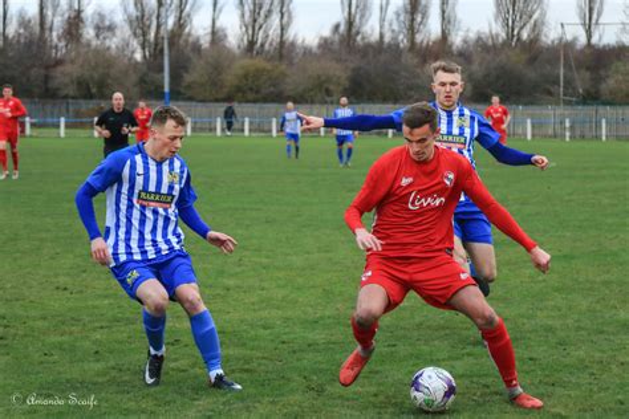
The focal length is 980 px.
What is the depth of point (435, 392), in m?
5.664
